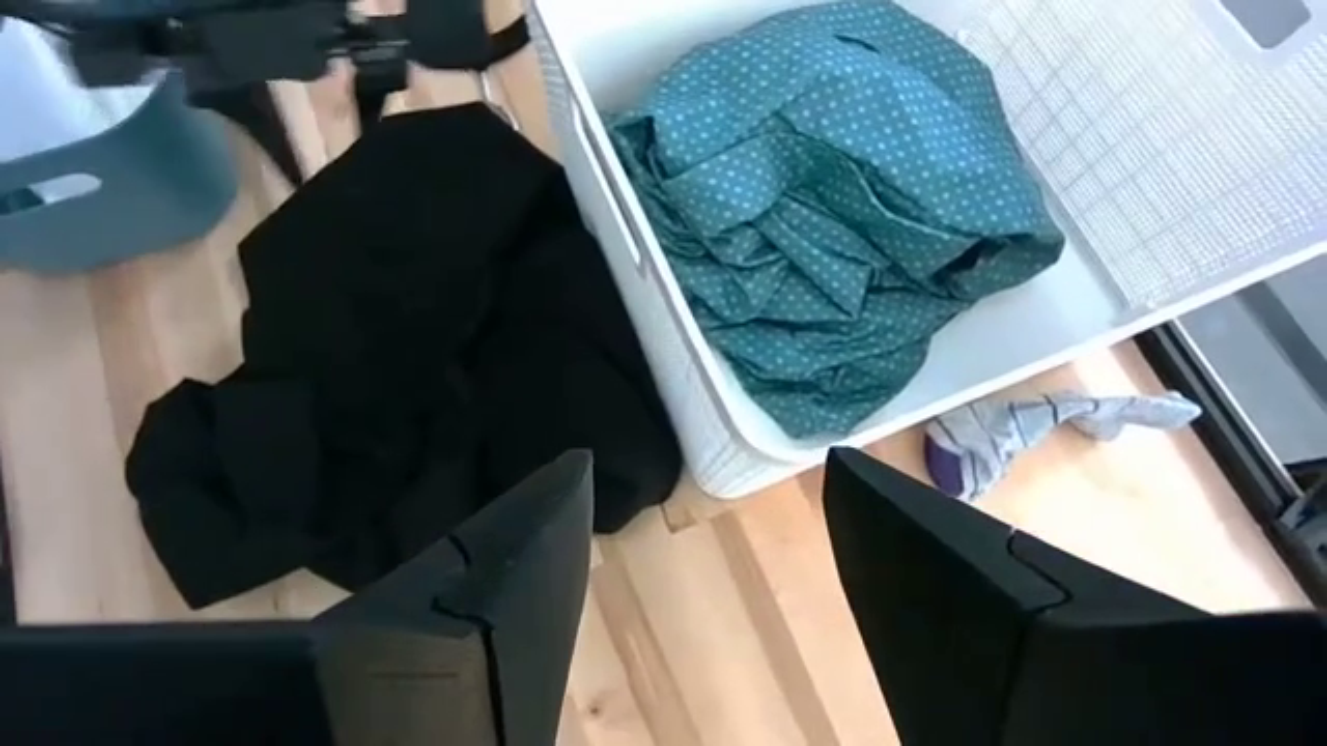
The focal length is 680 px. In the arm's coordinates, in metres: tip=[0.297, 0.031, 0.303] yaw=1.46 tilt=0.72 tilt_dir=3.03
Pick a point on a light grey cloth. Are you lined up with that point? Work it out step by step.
Light grey cloth: pixel (992, 427)
Going straight down, the gripper lands at: (681, 588)
Offset right in the image: about 0.191 m
Offset up in the image: about 0.092 m
Image right, in the arm's axes = (cos(yaw), sin(yaw)) = (cos(1.46), sin(1.46)) = (0.111, 0.994)
Image up, in the arm's axes = (-sin(yaw), cos(yaw)) = (-0.994, 0.111)
Move = offset right * image right + offset up * image up = 0.191 * (0.111, 0.994) + 0.092 * (-0.994, 0.111) = (-0.070, 0.200) m
Target = tip + move = (0.297, 0.031) + (-0.070, 0.200) = (0.227, 0.231) m
Distance to move = sqrt((-0.070)^2 + 0.200^2) = 0.212 m
Lined up (within 0.02 m)? 0.212 >= 0.02, so no
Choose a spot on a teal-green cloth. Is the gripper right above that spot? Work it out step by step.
Teal-green cloth: pixel (836, 187)
Going straight down, the gripper lands at: (681, 588)
Offset right in the image: about 0.093 m
Offset up in the image: about 0.223 m
Image right, in the arm's axes = (cos(yaw), sin(yaw)) = (cos(1.46), sin(1.46)) = (0.111, 0.994)
Image up, in the arm's axes = (-sin(yaw), cos(yaw)) = (-0.994, 0.111)
Move = offset right * image right + offset up * image up = 0.093 * (0.111, 0.994) + 0.223 * (-0.994, 0.111) = (-0.211, 0.117) m
Target = tip + move = (0.297, 0.031) + (-0.211, 0.117) = (0.086, 0.148) m
Distance to move = sqrt((-0.211)^2 + 0.117^2) = 0.241 m
Lined up (within 0.02 m)? 0.241 >= 0.02, so no
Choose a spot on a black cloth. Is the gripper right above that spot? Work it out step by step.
Black cloth: pixel (444, 361)
Going straight down, the gripper lands at: (681, 588)
Offset right in the image: about -0.134 m
Offset up in the image: about 0.119 m
Image right, in the arm's axes = (cos(yaw), sin(yaw)) = (cos(1.46), sin(1.46)) = (0.111, 0.994)
Image up, in the arm's axes = (-sin(yaw), cos(yaw)) = (-0.994, 0.111)
Move = offset right * image right + offset up * image up = -0.134 * (0.111, 0.994) + 0.119 * (-0.994, 0.111) = (-0.133, -0.120) m
Target = tip + move = (0.297, 0.031) + (-0.133, -0.120) = (0.164, -0.089) m
Distance to move = sqrt((-0.133)^2 + (-0.120)^2) = 0.179 m
Lined up (within 0.02 m)? 0.179 >= 0.02, so no
